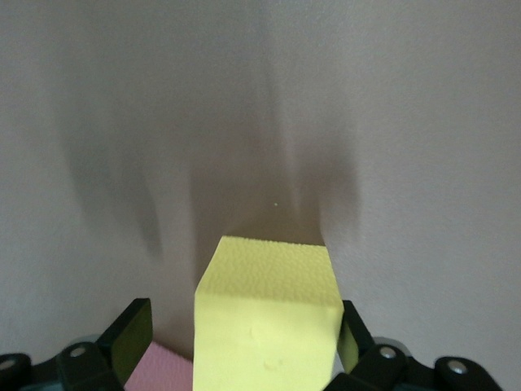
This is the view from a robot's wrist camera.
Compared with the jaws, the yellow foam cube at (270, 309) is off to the right.
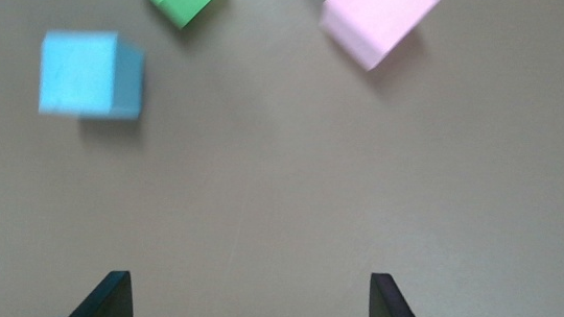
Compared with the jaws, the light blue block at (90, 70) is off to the left.
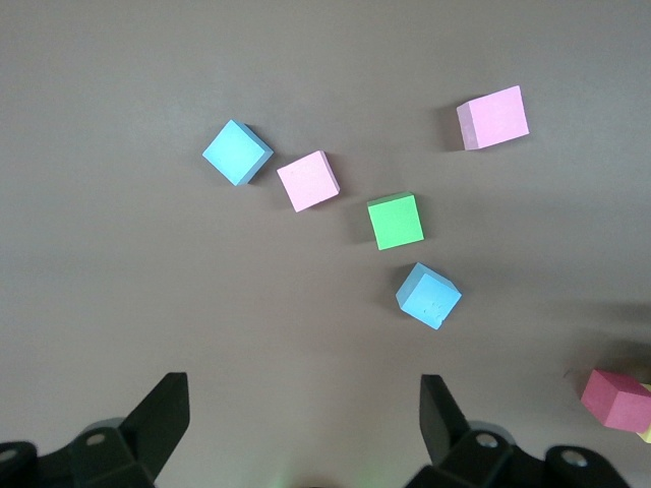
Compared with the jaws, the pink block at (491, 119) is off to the right.
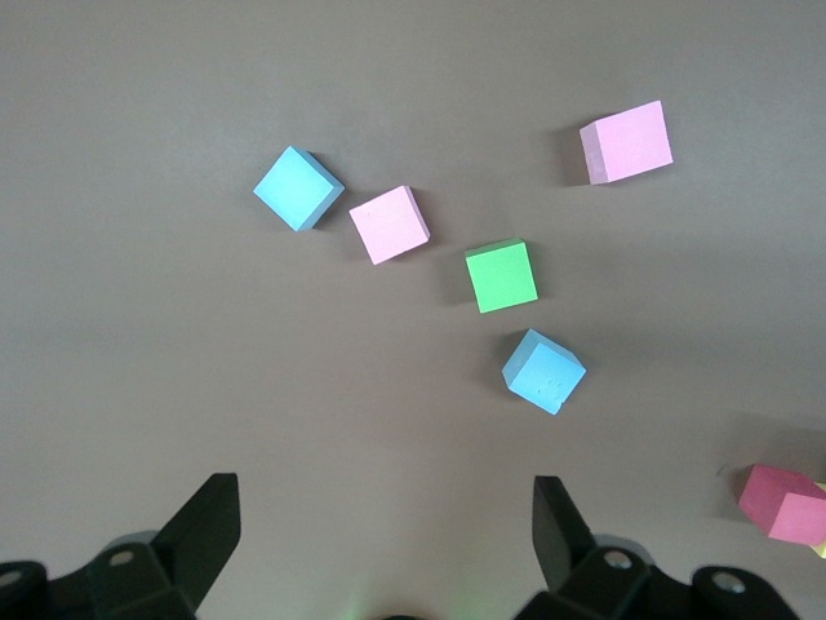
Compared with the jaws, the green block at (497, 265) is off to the right.
